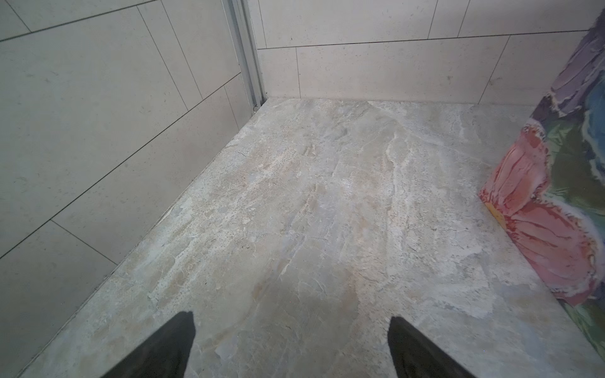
In three-dimensional space, how far apart are the spot at pixel <305, 228> and the table at <327, 196>? Approximately 1.8 inches.
how far away is the spot at pixel <139, 200> from the spot at pixel <427, 131> I'd say 15.8 inches.
What's the distance from my viewpoint to the spot at pixel <513, 108>? 11.5 inches from the camera.
Is the spot at pixel <305, 228> nearer to the camera than the spot at pixel <139, 200>, or the other way round? The spot at pixel <305, 228> is closer to the camera.
Note to self: check how much farther the table at <327, 196> is from the camera than the spot at pixel <411, 243>. Around 2.0 inches deeper.
What distance separates the spot at pixel <201, 195> from the camera? The spot at pixel <201, 195> sits about 10.6 inches away.
Check which of the spot at pixel <427, 131> and the spot at pixel <84, 211> is farther from the camera. That would be the spot at pixel <427, 131>.
